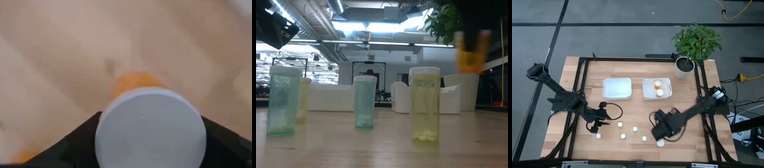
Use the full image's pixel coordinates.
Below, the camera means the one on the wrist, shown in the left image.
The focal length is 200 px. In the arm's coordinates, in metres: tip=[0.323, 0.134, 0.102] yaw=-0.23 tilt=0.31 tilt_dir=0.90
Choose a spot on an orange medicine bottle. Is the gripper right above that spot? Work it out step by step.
Orange medicine bottle: pixel (150, 139)
Spot straight below the gripper: (149, 122)
Offset right in the image ~ -0.007 m
Offset up in the image ~ 0.002 m
Image right, in the arm's axes = (cos(yaw), sin(yaw)) = (cos(-0.23), sin(-0.23)) = (0.974, -0.228)
Image up, in the arm's axes = (-sin(yaw), cos(yaw)) = (0.228, 0.974)
Move = offset right * image right + offset up * image up = -0.007 * (0.974, -0.228) + 0.002 * (0.228, 0.974) = (-0.006, 0.004) m
New position = tip + move = (0.323, 0.134) + (-0.006, 0.004) = (0.317, 0.138) m
Distance to move = sqrt((-0.006)**2 + 0.004**2) = 0.007 m
Lined up (within 0.02 m)? 0.007 < 0.02, so yes
